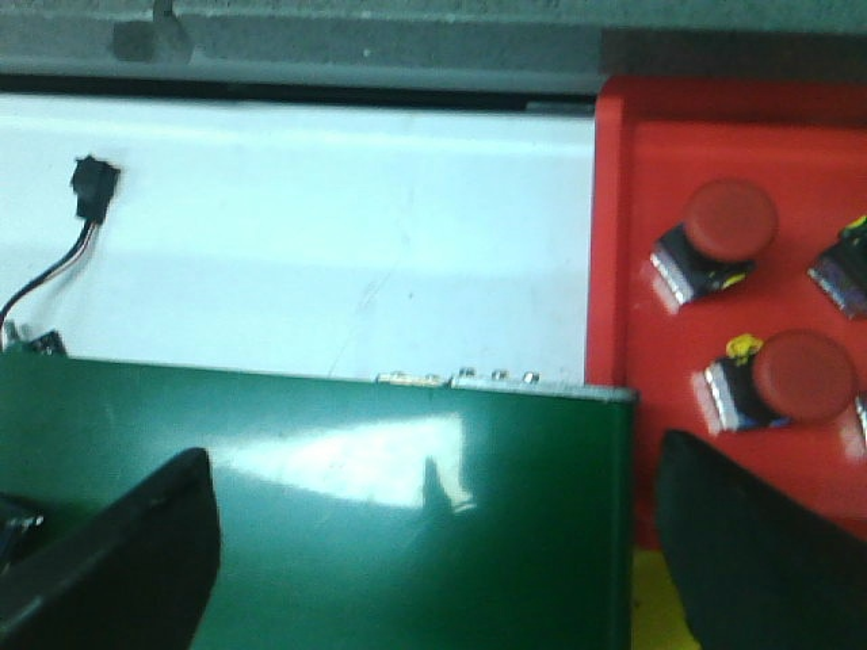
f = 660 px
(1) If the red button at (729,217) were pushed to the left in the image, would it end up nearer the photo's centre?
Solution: yes
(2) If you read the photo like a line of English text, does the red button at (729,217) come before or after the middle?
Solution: after
